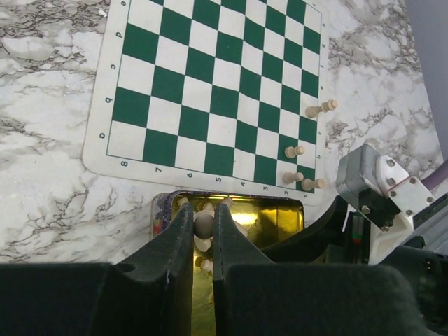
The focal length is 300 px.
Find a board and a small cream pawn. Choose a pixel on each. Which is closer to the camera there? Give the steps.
Board: at (210, 73), depth ~ 37.5 cm
Small cream pawn: at (330, 105), depth ~ 41.9 cm
Compare the depths: 37.5 < 41.9
Answer: board
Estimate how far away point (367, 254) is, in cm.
21.8
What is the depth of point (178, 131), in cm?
34.7
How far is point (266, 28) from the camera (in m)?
0.43
